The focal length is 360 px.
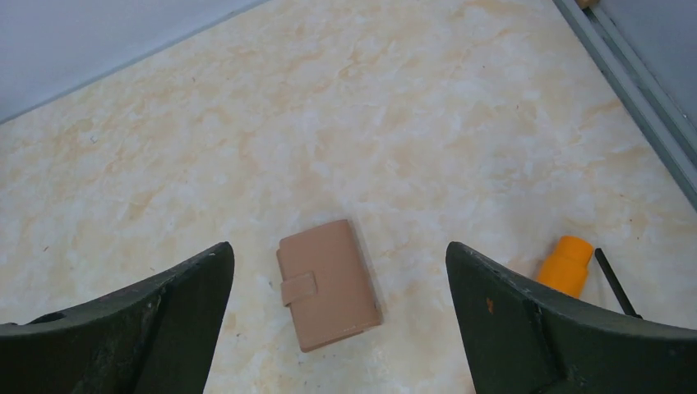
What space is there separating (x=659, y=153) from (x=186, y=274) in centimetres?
38.4

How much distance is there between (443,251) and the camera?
13.01 inches

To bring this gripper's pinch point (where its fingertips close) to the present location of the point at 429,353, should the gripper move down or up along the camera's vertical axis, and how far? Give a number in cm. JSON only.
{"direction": "down", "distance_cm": 11.3}

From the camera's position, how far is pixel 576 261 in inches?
10.76

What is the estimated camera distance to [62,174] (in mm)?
514

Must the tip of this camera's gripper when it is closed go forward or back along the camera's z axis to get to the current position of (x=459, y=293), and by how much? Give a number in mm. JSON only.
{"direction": "back", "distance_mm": 19}

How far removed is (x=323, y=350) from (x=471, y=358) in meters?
0.238

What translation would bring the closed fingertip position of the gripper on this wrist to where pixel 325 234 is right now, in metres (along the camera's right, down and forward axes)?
(-0.019, 0.013, 0.195)

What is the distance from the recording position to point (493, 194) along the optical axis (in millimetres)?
334

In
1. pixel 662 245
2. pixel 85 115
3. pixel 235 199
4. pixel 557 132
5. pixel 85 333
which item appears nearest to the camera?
pixel 85 333

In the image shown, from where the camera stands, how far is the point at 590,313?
3.00 inches

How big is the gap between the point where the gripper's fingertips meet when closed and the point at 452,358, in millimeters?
210

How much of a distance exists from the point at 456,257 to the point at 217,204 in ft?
1.132

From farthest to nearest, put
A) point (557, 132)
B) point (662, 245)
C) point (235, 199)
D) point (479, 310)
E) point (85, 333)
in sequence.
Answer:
point (235, 199)
point (557, 132)
point (662, 245)
point (479, 310)
point (85, 333)

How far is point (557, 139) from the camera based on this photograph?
1.096ft

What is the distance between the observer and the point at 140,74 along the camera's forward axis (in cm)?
53.8

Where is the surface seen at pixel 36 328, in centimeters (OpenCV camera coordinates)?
(-5.4, 2.2, 6.0)

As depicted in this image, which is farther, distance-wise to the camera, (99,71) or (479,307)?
(99,71)

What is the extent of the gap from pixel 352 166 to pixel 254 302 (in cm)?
17.6

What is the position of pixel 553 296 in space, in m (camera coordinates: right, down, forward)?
(0.053, 0.025, 0.091)

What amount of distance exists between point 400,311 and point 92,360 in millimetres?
285

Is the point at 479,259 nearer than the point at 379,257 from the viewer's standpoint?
Yes

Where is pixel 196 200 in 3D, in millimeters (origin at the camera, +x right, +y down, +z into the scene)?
(-184, 1, 430)

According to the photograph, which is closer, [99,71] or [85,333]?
[85,333]

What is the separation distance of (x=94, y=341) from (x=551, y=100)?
0.397 metres

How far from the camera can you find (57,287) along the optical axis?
44.6 centimetres

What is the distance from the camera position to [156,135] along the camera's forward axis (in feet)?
1.590
